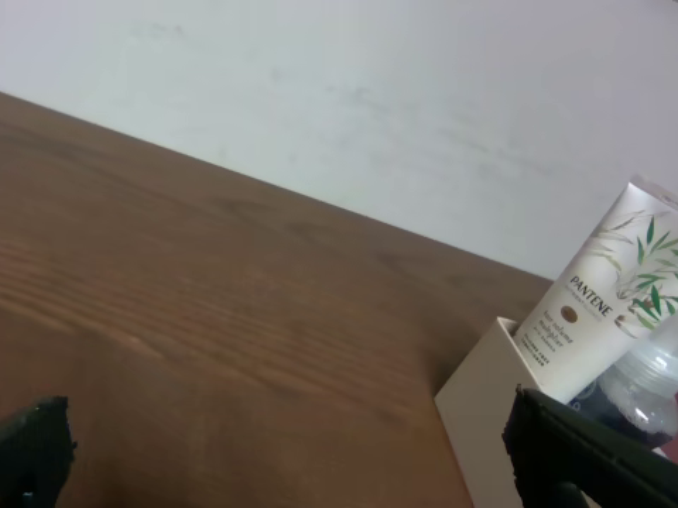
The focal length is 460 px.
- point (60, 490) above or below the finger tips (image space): below
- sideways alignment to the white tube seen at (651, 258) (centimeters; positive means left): -20.4
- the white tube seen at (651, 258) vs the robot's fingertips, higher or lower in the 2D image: higher
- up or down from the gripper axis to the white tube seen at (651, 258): down
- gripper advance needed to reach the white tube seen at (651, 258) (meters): 0.152
